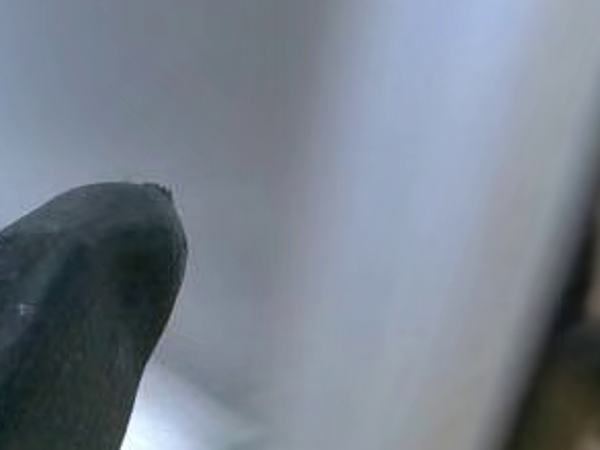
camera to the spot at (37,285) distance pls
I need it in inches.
2.7 inches
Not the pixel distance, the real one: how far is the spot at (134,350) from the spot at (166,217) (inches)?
0.7 inches
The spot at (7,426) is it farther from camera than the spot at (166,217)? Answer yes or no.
No
